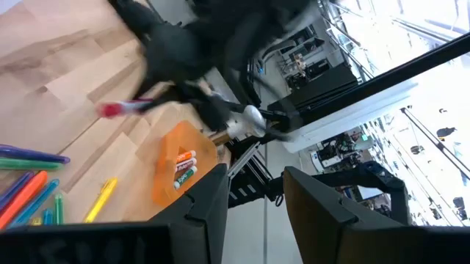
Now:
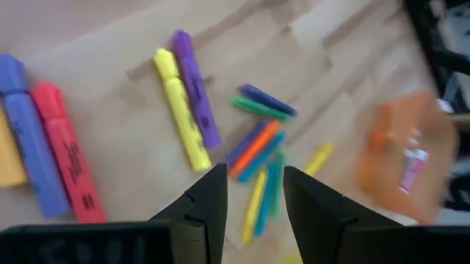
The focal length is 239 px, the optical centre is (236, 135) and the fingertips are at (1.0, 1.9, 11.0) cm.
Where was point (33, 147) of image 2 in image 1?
out of view
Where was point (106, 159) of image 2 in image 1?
out of view
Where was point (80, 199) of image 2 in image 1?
out of view
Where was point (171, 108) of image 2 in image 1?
out of view
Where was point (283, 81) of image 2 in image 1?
[46, 136]
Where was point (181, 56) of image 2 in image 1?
out of view
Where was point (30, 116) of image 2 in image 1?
out of view
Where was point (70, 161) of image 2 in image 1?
out of view
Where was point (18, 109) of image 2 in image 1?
out of view
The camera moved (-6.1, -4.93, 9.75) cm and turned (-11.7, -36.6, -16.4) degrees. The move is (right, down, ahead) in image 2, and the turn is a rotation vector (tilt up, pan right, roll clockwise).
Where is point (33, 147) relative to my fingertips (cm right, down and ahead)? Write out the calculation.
Same point in image 1: out of view, so can't triangulate
Depth by eye ~ 16.1 cm
Right of the camera ~ -13.9 cm
Down from the camera ~ 0.8 cm
From the fingertips = (right, down, depth) - fingertips = (-13.9, 0.8, 16.1) - (1.0, 1.9, 11.0) = (-14.9, -1.1, 5.1) cm
Between the fingers? no
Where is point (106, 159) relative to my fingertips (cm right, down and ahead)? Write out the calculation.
Same point in image 1: out of view, so can't triangulate
Depth by eye ~ 19.6 cm
Right of the camera = (x - centre x) * depth / focal length = (106 - 236) * 19.6 / 239 = -10.7 cm
Down from the camera = (y - centre y) * depth / focal length = (159 - 135) * 19.6 / 239 = 2.0 cm
From the fingertips = (right, down, depth) - fingertips = (-10.7, 2.0, 19.6) - (1.0, 1.9, 11.0) = (-11.7, 0.1, 8.6) cm
Between the fingers? no
